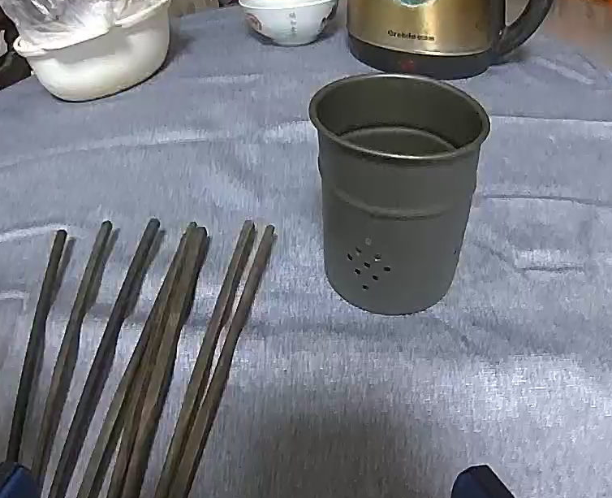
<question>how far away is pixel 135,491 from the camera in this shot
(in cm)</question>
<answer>The camera is 19.3 centimeters from pixel 135,491.</answer>
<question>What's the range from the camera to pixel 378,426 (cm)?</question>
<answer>Estimated at 21.2 centimeters.</answer>
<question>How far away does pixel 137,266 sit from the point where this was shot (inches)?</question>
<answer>Approximately 11.2 inches.</answer>
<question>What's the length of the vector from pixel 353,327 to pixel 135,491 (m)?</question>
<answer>roughly 0.133 meters</answer>
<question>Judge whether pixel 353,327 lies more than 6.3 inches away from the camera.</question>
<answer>yes</answer>
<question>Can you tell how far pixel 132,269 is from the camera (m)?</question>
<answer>Around 0.283 meters.</answer>
